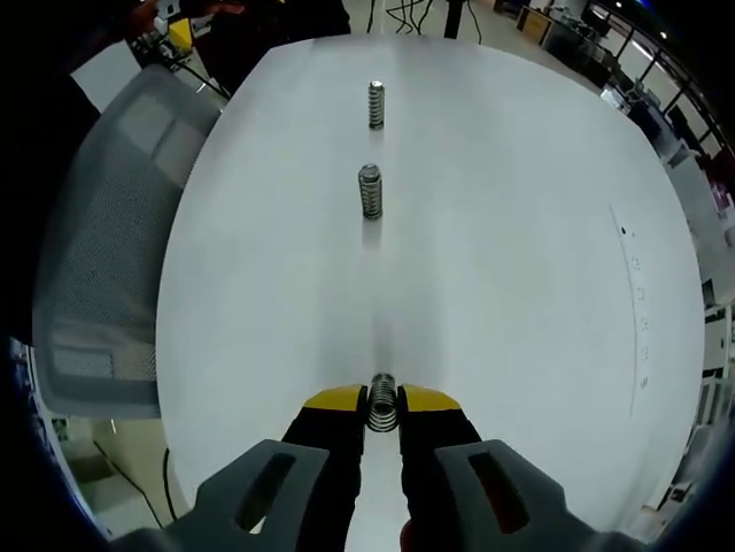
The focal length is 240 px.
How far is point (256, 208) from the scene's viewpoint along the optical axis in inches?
8.01

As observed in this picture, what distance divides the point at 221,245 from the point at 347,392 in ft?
0.61

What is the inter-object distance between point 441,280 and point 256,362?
16.2 cm

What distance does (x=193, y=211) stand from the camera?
20.7cm

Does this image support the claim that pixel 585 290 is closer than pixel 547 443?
No

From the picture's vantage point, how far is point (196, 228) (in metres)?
0.20

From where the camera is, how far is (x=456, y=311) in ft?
0.59

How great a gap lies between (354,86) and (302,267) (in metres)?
0.26

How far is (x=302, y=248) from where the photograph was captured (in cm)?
19.3

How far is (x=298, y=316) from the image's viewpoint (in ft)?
0.59

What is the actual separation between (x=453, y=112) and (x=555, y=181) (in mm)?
149

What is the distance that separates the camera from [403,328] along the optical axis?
0.581 ft

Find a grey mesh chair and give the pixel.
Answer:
(105,265)

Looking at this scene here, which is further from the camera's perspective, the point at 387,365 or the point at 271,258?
the point at 271,258

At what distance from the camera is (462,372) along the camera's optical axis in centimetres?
16.8

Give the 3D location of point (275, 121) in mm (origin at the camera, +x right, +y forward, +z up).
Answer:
(-126, 235, 198)

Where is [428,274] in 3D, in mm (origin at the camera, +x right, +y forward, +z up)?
(41, 187, 5)
